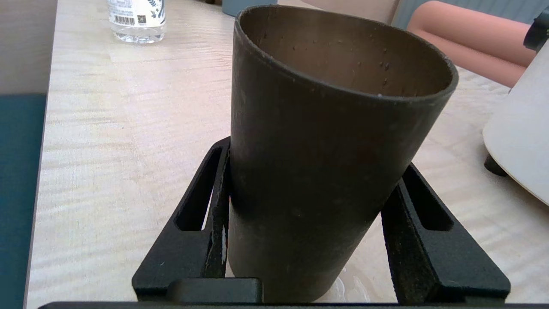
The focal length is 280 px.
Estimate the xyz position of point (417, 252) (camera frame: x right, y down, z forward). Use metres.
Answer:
(0.033, 0.021, 0.065)

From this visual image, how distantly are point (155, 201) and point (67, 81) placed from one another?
0.616 feet

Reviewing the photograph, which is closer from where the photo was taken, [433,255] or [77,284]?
[433,255]

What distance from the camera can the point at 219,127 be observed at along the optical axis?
0.242 metres

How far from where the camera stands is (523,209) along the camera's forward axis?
0.216m

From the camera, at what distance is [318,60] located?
0.105 meters

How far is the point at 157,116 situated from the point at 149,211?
0.354 ft

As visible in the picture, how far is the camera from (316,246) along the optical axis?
0.081 meters

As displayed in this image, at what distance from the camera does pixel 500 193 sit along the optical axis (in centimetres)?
22.9

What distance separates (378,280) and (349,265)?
0.016 metres

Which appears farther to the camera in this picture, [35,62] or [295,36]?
[35,62]

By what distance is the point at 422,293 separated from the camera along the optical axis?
0.200 ft

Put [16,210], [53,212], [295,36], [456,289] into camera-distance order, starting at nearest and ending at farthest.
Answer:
[456,289], [295,36], [53,212], [16,210]

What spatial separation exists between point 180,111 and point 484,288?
0.244 metres

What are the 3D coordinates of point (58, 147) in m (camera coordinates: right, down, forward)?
(-0.146, -0.008, 0.189)

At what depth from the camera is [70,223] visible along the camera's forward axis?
5.72 inches

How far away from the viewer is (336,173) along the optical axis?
63 millimetres

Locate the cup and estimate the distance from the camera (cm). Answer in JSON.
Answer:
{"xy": [326, 129], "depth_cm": 5.6}
